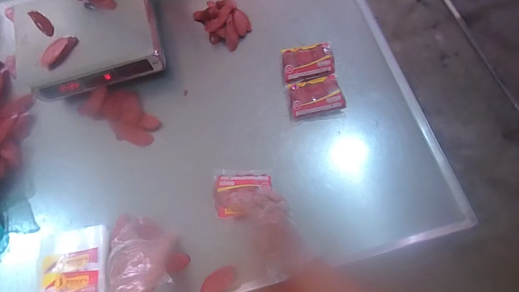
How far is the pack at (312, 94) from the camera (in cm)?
64.8
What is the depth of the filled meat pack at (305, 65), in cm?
67.5
